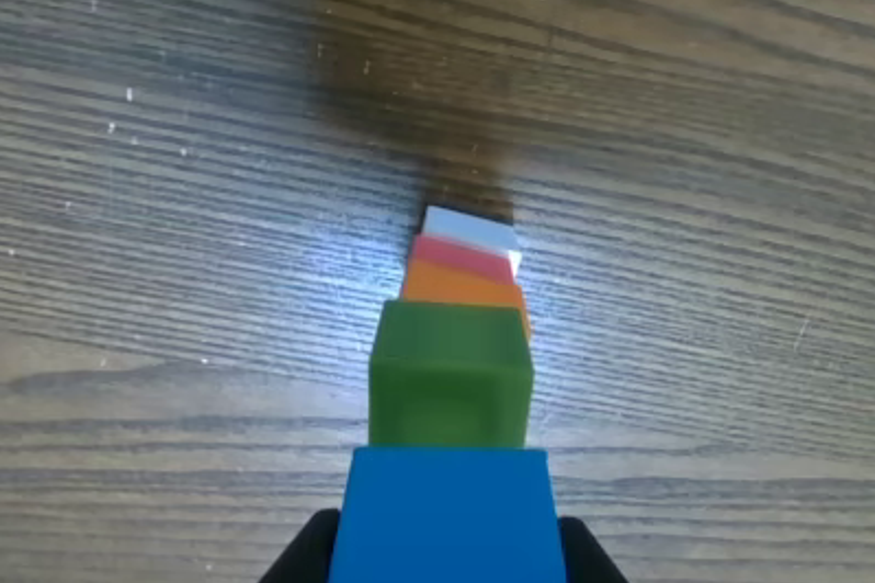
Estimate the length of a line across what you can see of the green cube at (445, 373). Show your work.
Actual size ≈ 2.7 cm
Edges: (371, 373), (531, 373)
Apparent size = 531 − 371 = 160 px
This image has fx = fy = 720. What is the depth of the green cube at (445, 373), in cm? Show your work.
Distance from the camera = focal length × actual size / apparent size = 720 × 2.7 / 160 = 12.2 cm
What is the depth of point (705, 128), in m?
0.196
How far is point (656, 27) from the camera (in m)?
0.187
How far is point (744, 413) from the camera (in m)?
0.231
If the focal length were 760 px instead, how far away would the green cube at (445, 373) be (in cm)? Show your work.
Distance from the camera = focal length × actual size / apparent size = 760 × 2.7 / 160 = 12.8 cm
